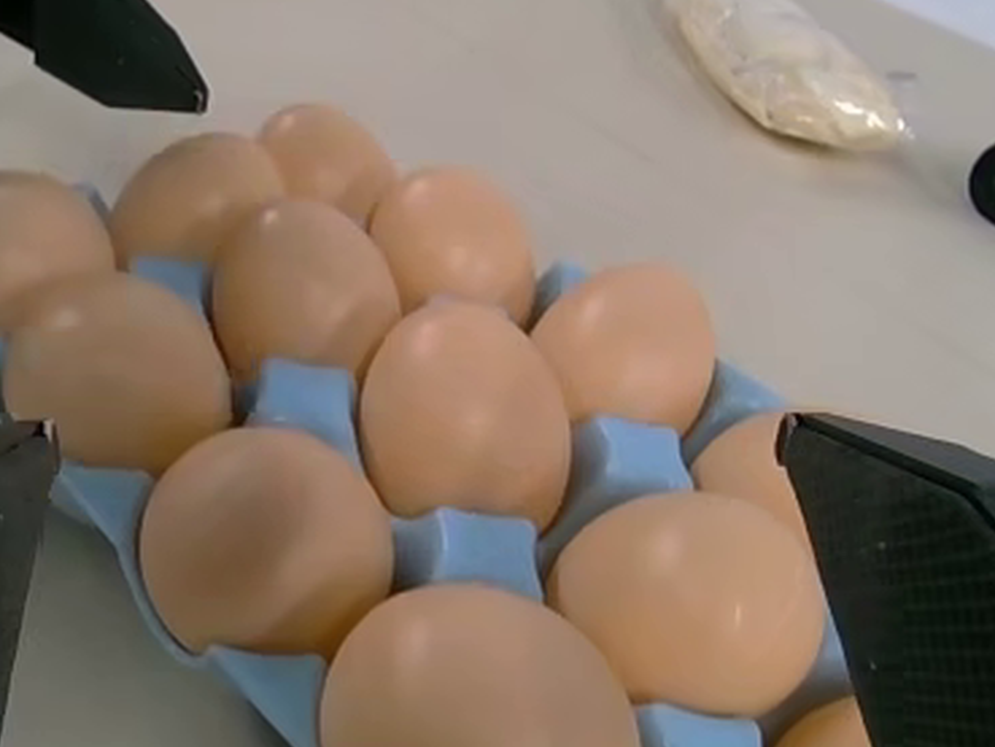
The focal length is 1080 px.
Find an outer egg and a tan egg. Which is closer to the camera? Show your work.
Outer egg: at (688, 586), depth ~ 17.6 cm
Tan egg: at (478, 732), depth ~ 14.4 cm
Compare the depths: 14.4 < 17.6
Closer: tan egg
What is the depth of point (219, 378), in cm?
20.7
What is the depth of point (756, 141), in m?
0.46
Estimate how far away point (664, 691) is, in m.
0.17
